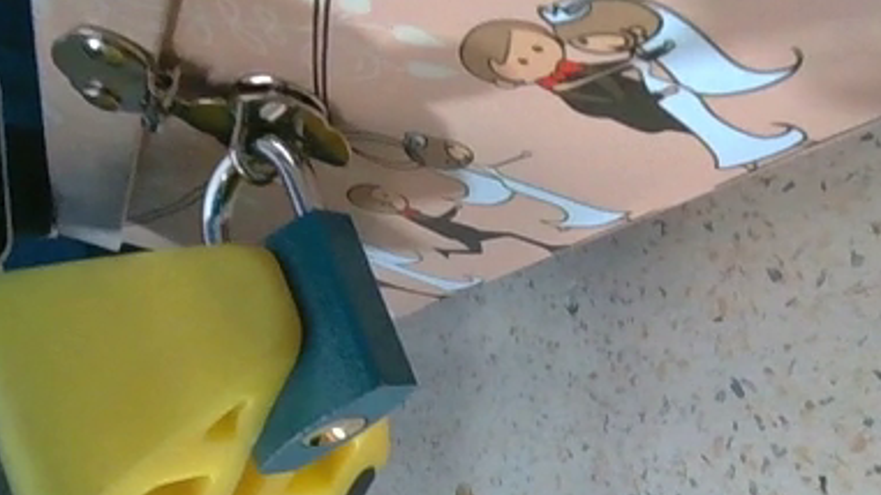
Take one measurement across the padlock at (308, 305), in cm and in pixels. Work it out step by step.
True size ≈ 4.6 cm
Opposite edges: (257, 79), (340, 442)
Apparent size = sqrt((340 - 257)^2 + (442 - 79)^2) = 372 px
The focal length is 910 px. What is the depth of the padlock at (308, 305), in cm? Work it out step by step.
Distance = focal length * true size / apparent size = 910 * 4.6 / 372 = 11.3 cm
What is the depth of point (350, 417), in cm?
10.6
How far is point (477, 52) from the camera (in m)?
0.096
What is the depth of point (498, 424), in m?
0.303
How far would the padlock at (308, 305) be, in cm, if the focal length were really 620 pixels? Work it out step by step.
Distance = focal length * true size / apparent size = 620 * 4.6 / 372 = 7.7 cm
